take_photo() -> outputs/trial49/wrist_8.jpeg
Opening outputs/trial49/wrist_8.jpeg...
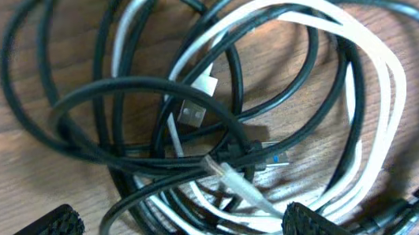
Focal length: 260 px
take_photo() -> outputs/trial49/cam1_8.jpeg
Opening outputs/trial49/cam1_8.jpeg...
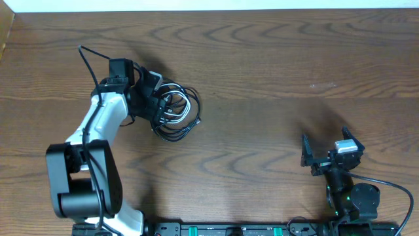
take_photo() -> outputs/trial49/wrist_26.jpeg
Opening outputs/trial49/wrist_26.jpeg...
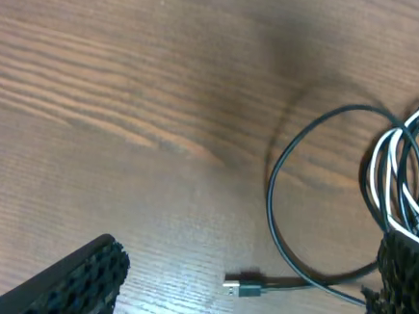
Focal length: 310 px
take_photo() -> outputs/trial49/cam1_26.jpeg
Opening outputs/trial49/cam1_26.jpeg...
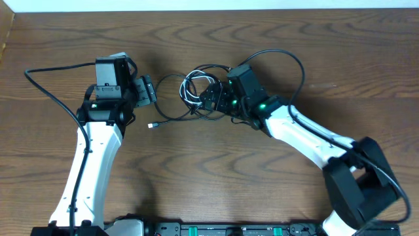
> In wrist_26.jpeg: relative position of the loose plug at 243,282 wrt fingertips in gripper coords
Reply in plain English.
Using the gripper's own axes, the move from the fingertips to the loose plug at 243,282 is 5 millimeters left, 138 millimeters down and 103 millimeters forward.
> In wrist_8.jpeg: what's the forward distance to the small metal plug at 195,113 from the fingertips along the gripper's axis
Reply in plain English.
Depth-wise, along the approach, the small metal plug at 195,113 lies in front of the fingers by 50 millimeters.
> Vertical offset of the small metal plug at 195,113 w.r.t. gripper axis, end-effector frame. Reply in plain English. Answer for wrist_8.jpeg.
Measured in the wrist cam image, the small metal plug at 195,113's vertical distance from the end effector's aim line is 22 millimeters up.
